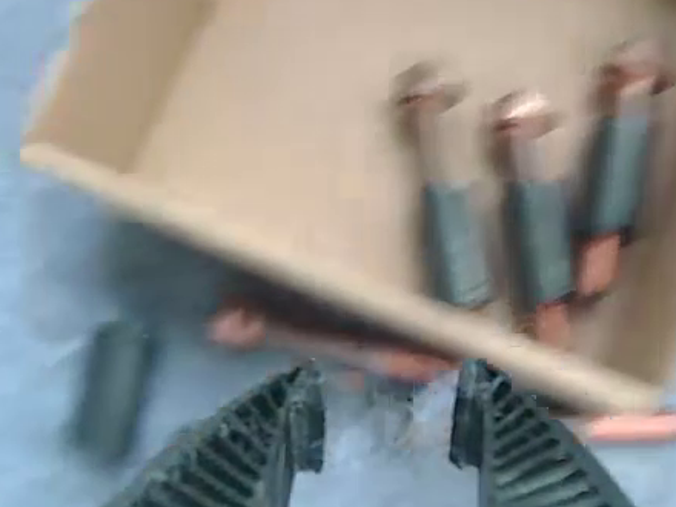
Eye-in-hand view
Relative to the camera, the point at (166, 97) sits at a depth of 216 mm.
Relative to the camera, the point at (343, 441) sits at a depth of 197 mm.
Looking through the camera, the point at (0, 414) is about 210 mm away.
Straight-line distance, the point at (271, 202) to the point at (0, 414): 100 mm.
